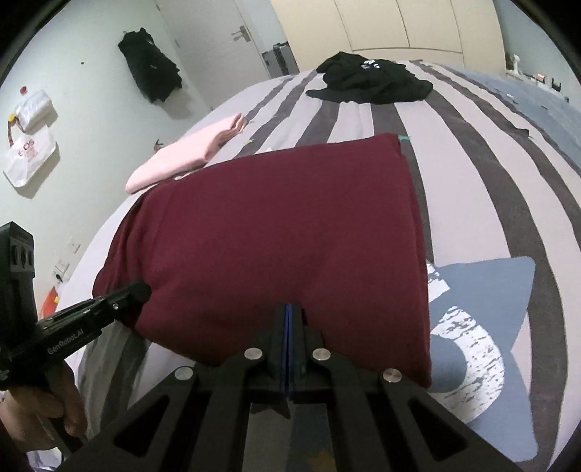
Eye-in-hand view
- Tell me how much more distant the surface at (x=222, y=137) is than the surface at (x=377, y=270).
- 10.2 inches
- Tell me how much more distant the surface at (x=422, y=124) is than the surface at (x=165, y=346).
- 3.1 inches
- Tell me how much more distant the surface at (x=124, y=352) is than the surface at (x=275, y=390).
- 3.2 inches
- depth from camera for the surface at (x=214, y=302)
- 5.0 inches
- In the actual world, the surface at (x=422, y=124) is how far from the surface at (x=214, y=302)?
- 11.8 inches
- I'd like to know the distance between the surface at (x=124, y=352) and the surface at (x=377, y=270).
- 8.4 inches
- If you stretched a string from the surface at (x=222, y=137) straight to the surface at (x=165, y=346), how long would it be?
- 14.2 inches
